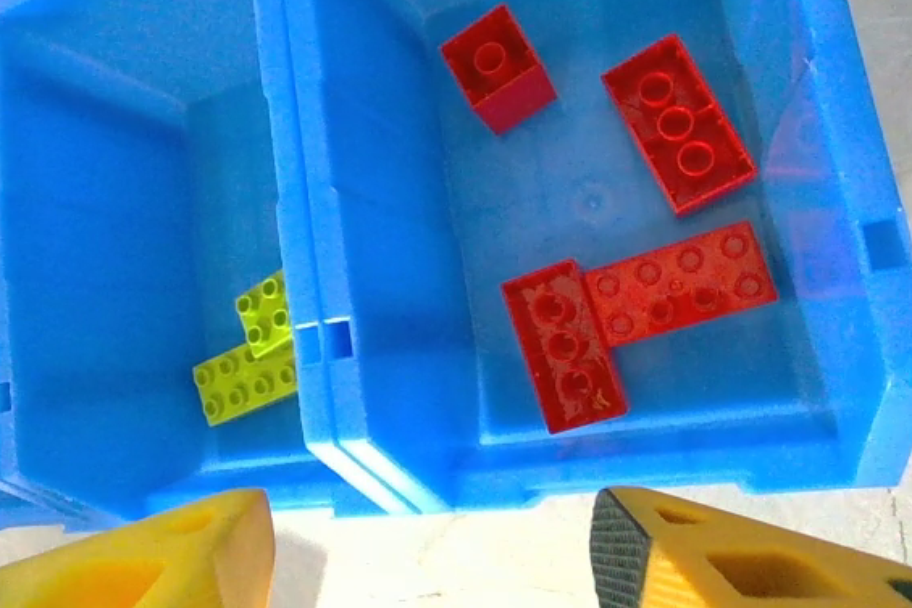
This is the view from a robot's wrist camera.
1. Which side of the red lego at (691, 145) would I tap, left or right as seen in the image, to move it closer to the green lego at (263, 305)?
Right.
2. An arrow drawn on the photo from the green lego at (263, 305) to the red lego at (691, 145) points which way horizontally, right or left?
Right.
